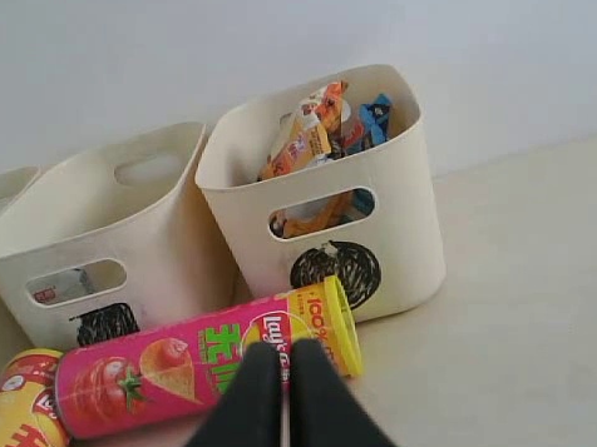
Prompt: Need the closer of the spot at (450, 93) and the spot at (207, 346) to the camera.
Response: the spot at (207, 346)

Prompt: Need the closer of the spot at (344, 428) and the spot at (393, 124) to the camera.
Response: the spot at (344, 428)

Prompt: Need the closer of the spot at (329, 289) and the spot at (469, 160) to the camera.
Response: the spot at (329, 289)

Prompt: How far is the spot at (152, 213) from where the picture was taken?
Response: around 44.3cm

